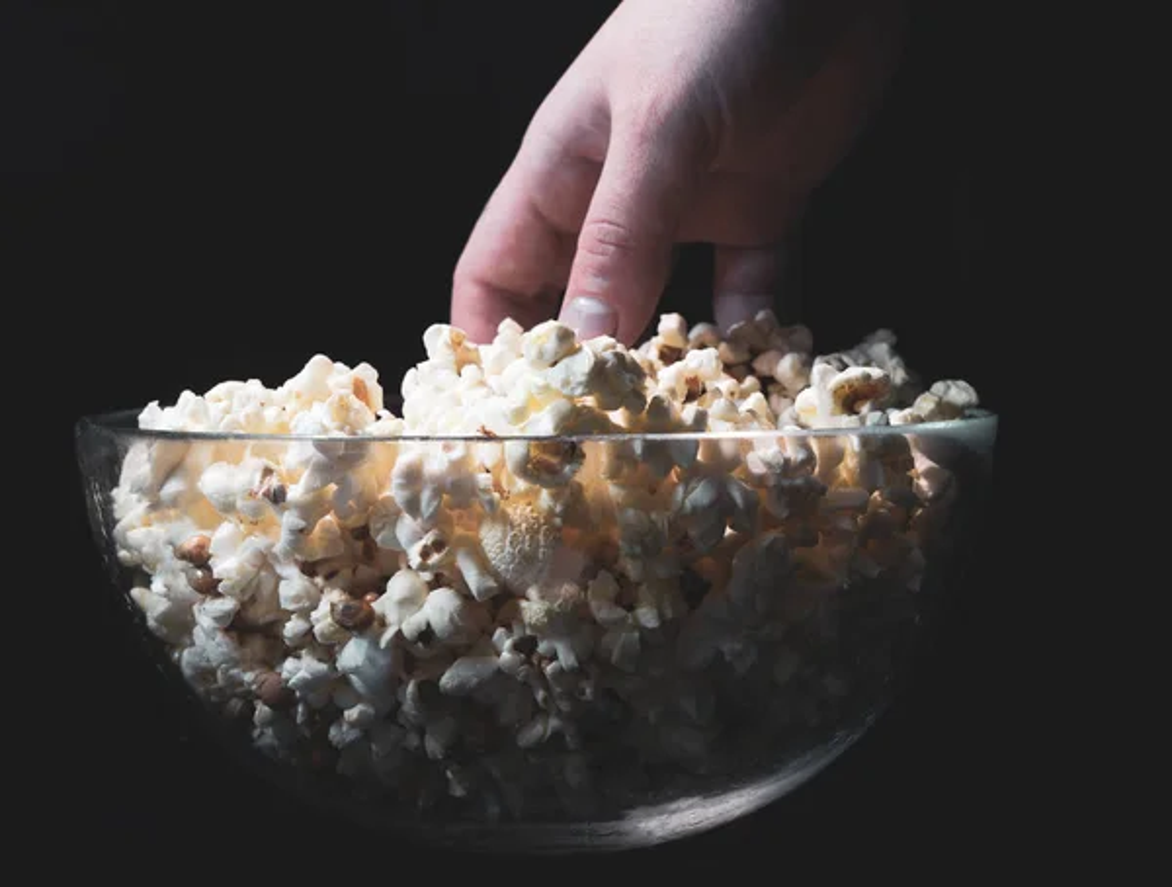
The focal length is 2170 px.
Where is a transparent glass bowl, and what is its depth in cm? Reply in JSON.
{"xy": [569, 632], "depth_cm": 50.3}
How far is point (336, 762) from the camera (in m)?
0.536
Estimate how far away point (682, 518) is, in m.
0.506
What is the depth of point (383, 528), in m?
0.514
